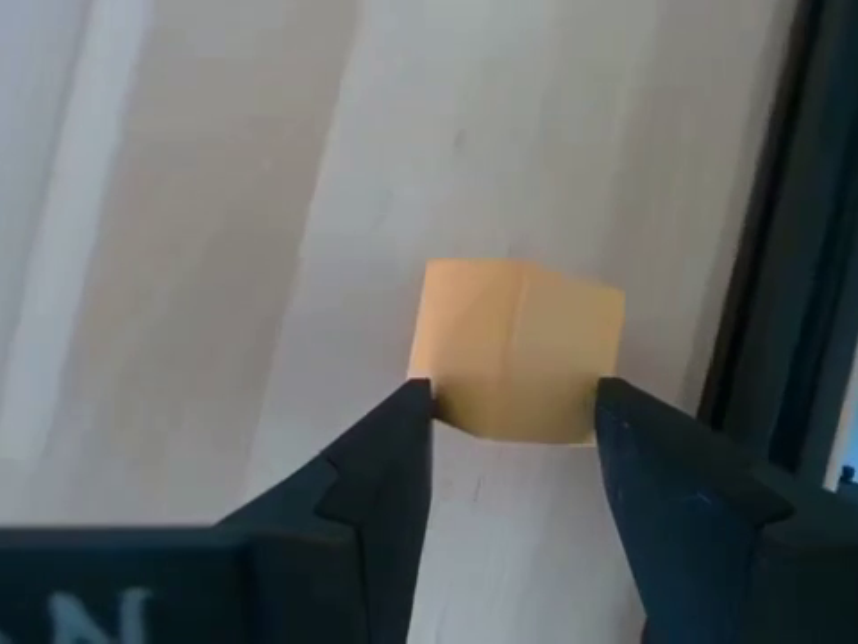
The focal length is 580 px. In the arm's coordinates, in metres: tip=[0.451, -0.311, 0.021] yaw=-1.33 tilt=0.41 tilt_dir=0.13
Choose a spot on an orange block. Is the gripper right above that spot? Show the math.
Orange block: at (519, 349)
Where the gripper would land: (506, 420)
Offset right in the image ≈ 0.000 m
Offset up in the image ≈ 0.013 m
Image right, in the arm's axes = (cos(yaw), sin(yaw)) = (cos(-1.33), sin(-1.33)) = (0.238, -0.971)
Image up, in the arm's axes = (-sin(yaw), cos(yaw)) = (0.971, 0.238)
Move = offset right × image right + offset up × image up = 0.000 × (0.238, -0.971) + 0.013 × (0.971, 0.238) = (0.013, 0.003) m
New position = tip + move = (0.451, -0.311) + (0.013, 0.003) = (0.464, -0.308) m
Length of the move = √(0.013² + 0.003²) = 0.013 m
Lined up (within 0.02 m)? 0.013 < 0.02, so yes
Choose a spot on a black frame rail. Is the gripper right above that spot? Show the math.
Black frame rail: at (794, 233)
Where the gripper would land: (506, 420)
Offset right in the image ≈ 0.063 m
Offset up in the image ≈ 0.038 m
Image right, in the arm's axes = (cos(yaw), sin(yaw)) = (cos(-1.33), sin(-1.33)) = (0.238, -0.971)
Image up, in the arm's axes = (-sin(yaw), cos(yaw)) = (0.971, 0.238)
Move = offset right × image right + offset up × image up = 0.063 × (0.238, -0.971) + 0.038 × (0.971, 0.238) = (0.052, -0.052) m
New position = tip + move = (0.451, -0.311) + (0.052, -0.052) = (0.503, -0.363) m
Length of the move = √(0.052² + (-0.052)²) = 0.074 m
Lined up (within 0.02 m)? 0.074 ≥ 0.02, so no
